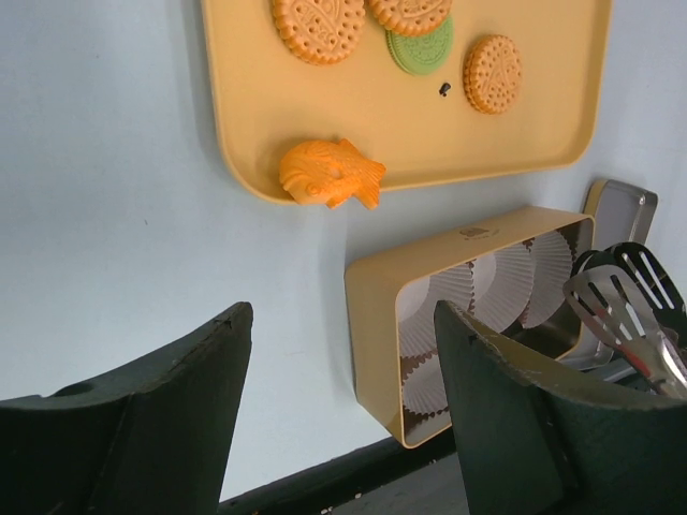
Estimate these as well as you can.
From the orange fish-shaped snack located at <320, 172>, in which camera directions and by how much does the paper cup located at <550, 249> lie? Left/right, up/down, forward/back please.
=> Right by 17.6 cm / down by 3.4 cm / forward by 13.2 cm
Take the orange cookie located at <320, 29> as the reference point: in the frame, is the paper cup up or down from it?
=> Down
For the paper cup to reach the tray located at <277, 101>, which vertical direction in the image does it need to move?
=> Up
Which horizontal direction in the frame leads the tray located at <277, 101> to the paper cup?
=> Right
